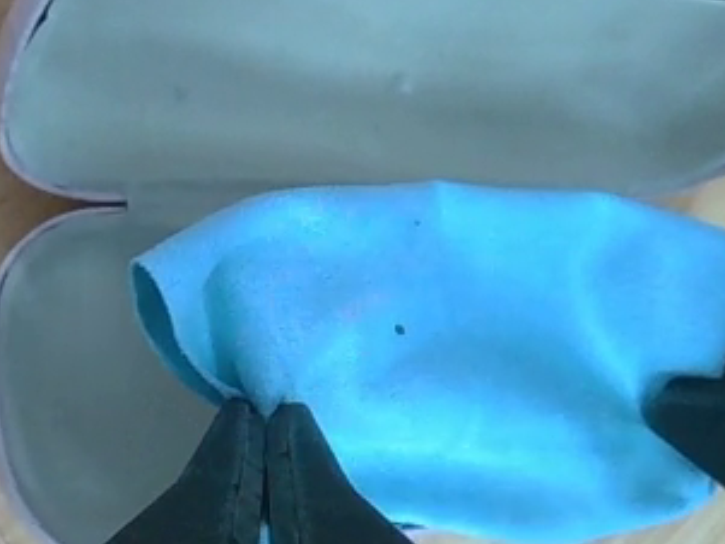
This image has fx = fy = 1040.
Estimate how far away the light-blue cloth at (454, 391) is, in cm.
16.7
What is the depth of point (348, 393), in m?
0.15
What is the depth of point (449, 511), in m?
0.17
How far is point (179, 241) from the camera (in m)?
0.14
